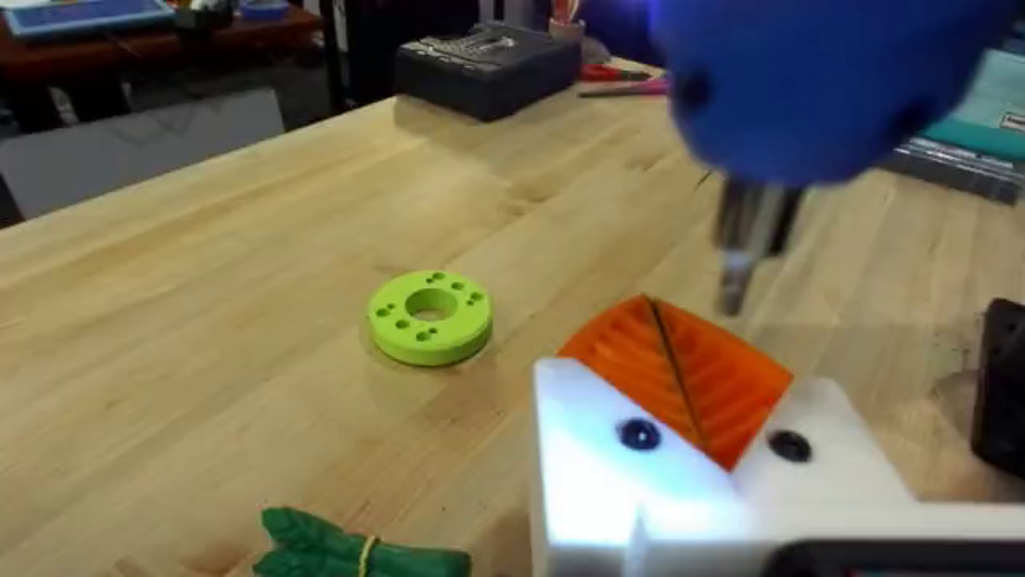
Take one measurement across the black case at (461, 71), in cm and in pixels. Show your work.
Actual size: about 26.9 cm
Endpoints: (396, 71), (578, 71)
Apparent size = 578 - 396 = 182 px
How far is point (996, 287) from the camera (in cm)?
51.8
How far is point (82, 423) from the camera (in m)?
0.34
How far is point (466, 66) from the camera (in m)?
0.73
